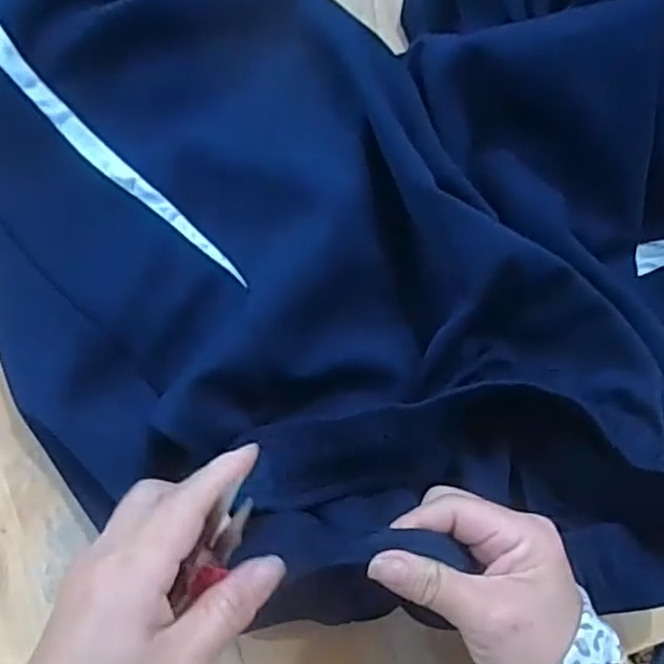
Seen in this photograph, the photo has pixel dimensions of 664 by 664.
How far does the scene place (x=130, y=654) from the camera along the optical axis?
0.23 meters

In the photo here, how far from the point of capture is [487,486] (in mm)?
376

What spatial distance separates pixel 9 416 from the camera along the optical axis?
1.273 ft

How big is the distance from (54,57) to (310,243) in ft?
0.53

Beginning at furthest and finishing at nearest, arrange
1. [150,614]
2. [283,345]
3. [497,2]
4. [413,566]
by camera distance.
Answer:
[497,2] > [283,345] > [413,566] > [150,614]

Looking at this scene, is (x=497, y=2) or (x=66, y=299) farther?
(x=497, y=2)

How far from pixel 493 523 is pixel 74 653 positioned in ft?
0.57

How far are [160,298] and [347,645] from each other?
213mm

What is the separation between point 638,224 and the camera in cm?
40.0

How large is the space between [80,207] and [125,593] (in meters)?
0.22

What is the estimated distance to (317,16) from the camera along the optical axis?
414 mm

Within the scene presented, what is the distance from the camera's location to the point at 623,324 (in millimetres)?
382

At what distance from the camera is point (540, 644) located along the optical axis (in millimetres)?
271

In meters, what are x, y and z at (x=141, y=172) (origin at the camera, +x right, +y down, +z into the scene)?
(-0.100, -0.080, 0.397)

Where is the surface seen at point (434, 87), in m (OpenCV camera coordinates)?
(0.053, -0.123, 0.401)

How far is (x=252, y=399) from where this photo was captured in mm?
362

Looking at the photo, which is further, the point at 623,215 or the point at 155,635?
the point at 623,215

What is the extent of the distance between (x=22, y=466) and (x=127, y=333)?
0.10 metres

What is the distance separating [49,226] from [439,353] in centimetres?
21.1

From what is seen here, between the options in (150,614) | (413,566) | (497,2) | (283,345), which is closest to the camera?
(150,614)

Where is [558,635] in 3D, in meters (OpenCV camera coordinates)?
(0.093, 0.124, 0.273)

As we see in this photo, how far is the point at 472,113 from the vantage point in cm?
40.0

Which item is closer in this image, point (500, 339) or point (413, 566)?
point (413, 566)
